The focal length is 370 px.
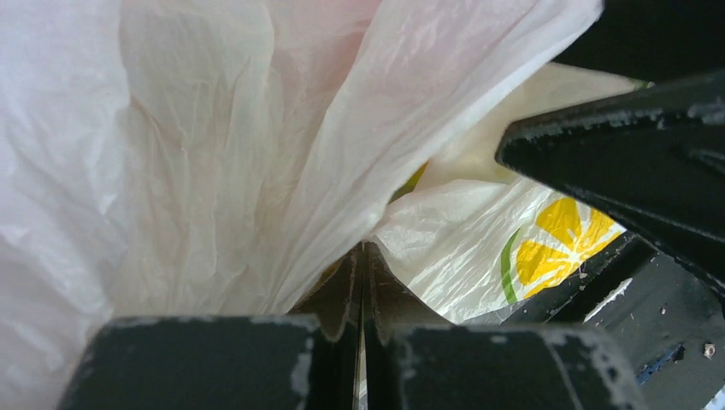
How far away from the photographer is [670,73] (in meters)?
0.104

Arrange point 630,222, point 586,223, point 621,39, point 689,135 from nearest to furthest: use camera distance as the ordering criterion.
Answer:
point 689,135, point 630,222, point 621,39, point 586,223

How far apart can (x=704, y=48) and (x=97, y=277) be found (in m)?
0.218

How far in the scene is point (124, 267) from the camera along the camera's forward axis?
0.502 ft

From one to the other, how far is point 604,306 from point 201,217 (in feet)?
0.767

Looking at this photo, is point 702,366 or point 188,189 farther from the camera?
point 702,366

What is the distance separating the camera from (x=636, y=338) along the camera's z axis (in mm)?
233

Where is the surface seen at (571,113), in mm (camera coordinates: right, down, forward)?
(42, -19, 75)

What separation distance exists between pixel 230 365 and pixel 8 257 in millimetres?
162

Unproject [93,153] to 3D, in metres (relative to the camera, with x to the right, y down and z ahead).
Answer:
(-0.108, -0.021, 0.144)

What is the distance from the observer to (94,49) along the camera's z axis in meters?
0.143

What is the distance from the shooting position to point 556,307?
0.235 metres

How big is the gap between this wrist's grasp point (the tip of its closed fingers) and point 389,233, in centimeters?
1.3

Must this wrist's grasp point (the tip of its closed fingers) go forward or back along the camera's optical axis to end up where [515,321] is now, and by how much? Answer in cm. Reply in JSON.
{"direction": "forward", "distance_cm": 7.6}

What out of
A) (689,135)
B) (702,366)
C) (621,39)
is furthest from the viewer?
(702,366)

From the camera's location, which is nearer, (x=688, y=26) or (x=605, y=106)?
(x=605, y=106)

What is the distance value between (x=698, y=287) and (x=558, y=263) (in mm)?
186

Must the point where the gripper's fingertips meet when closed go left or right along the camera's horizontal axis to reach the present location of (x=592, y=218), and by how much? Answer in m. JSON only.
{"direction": "right", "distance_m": 0.086}

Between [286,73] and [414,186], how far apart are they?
0.074 metres

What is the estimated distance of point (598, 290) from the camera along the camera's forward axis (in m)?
0.232

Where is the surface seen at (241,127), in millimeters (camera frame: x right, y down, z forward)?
(-55, -34, 159)

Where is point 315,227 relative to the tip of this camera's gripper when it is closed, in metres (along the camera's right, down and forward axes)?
(-0.019, -0.010, -0.004)

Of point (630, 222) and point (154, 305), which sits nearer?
point (630, 222)

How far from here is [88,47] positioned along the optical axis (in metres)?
0.142

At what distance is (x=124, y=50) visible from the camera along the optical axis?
5.75 inches

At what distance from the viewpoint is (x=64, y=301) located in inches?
5.81
